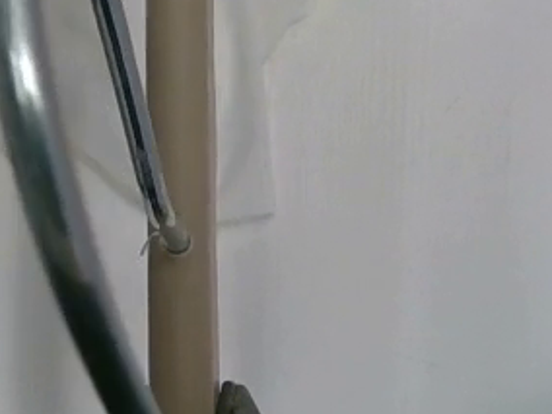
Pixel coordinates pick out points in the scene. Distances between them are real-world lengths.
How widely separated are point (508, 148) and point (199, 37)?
25.3 cm

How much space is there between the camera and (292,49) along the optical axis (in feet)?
1.082

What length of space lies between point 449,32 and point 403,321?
12.7cm

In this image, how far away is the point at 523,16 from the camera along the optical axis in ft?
1.182

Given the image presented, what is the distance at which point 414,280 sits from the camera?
0.331 m

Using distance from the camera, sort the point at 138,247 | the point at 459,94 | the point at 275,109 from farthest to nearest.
the point at 459,94
the point at 275,109
the point at 138,247

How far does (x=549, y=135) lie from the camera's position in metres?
0.357

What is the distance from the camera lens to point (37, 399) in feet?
0.932

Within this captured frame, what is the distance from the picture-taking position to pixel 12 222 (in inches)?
11.45

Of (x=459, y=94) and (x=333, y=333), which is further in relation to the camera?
(x=459, y=94)

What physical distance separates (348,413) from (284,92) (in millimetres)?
135

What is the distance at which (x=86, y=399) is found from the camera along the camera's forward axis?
0.946 ft

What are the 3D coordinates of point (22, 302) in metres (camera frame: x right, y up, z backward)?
(-0.098, -0.036, -0.287)

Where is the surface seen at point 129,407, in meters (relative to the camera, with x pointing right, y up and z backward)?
(-0.017, -0.023, -0.085)

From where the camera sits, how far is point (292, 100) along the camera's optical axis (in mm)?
327

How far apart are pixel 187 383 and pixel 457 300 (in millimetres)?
242

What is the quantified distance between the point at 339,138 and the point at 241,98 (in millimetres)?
44

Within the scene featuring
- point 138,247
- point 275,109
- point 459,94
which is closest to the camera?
point 138,247

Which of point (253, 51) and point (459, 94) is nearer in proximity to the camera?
point (253, 51)

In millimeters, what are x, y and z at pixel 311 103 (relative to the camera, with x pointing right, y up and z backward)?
(14, 42, -329)

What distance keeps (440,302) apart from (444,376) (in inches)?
1.25

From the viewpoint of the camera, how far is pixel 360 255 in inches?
12.83
